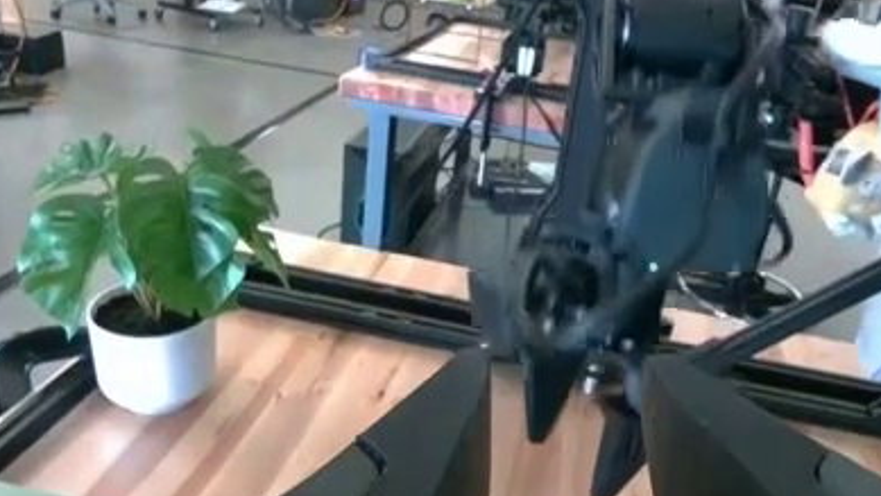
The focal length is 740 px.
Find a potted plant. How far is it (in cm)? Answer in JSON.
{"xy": [141, 214], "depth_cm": 48.0}
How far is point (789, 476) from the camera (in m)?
0.068
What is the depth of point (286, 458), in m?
0.575
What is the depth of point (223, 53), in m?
5.202
